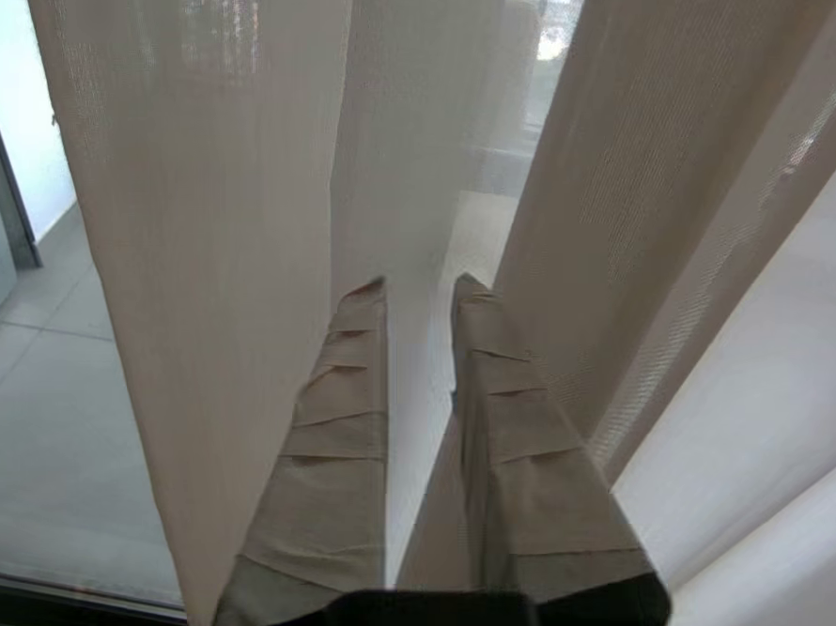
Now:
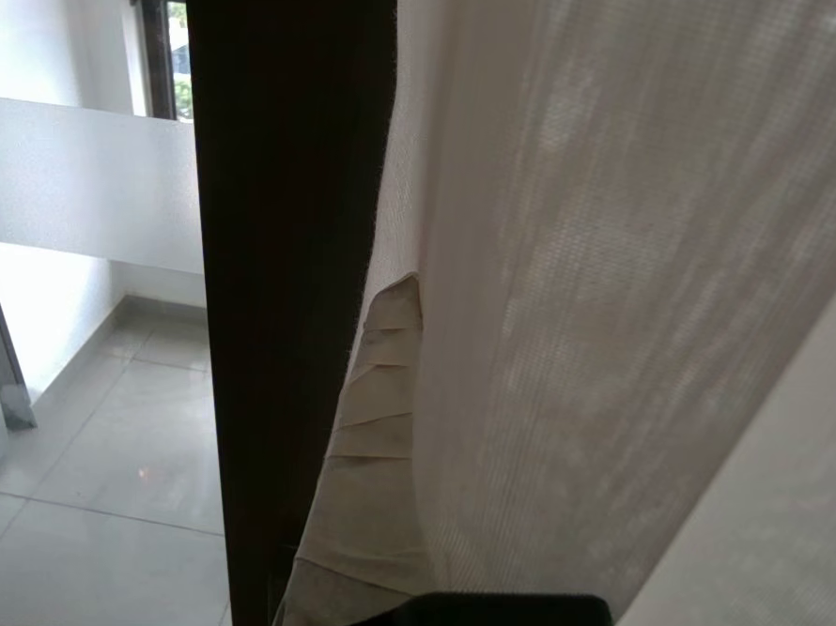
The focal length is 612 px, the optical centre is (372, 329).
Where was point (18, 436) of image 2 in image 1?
[25, 275]
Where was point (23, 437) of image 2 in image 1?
[29, 276]
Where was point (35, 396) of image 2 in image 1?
[39, 234]
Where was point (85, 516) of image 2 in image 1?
[98, 344]
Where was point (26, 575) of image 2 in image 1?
[46, 393]
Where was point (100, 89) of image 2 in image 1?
out of view
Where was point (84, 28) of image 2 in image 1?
out of view
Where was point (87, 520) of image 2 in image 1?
[101, 347]
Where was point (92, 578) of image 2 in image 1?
[110, 396]
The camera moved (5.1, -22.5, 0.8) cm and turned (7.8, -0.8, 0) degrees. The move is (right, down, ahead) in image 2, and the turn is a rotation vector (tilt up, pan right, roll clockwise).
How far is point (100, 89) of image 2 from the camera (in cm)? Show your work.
In image 1: out of view, so can't triangulate
Depth by eye ≈ 175.2 cm
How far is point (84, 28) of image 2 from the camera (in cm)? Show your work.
In image 1: out of view, so can't triangulate
Depth by eye ≈ 164.8 cm
